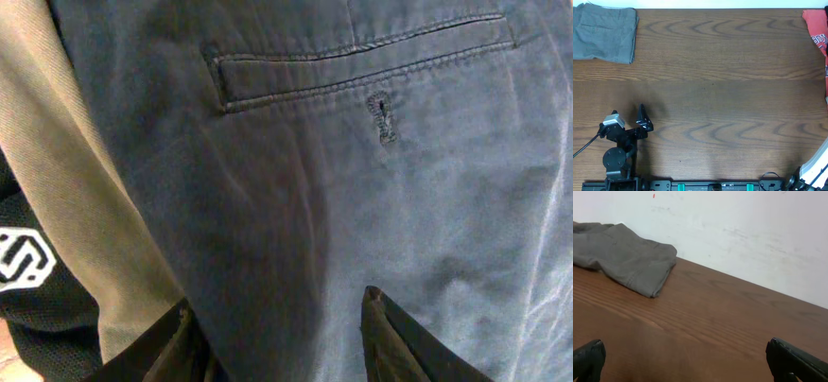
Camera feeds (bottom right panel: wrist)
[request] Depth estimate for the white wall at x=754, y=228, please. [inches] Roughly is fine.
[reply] around 21 in
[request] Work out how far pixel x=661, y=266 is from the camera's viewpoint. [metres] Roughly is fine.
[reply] around 0.42 m
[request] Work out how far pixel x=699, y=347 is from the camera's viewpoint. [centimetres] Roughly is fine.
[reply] around 31 cm
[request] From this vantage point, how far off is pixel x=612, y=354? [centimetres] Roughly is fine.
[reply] around 24 cm
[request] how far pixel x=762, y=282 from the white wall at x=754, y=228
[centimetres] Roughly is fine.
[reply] around 20 cm
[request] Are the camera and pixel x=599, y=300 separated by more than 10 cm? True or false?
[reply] true
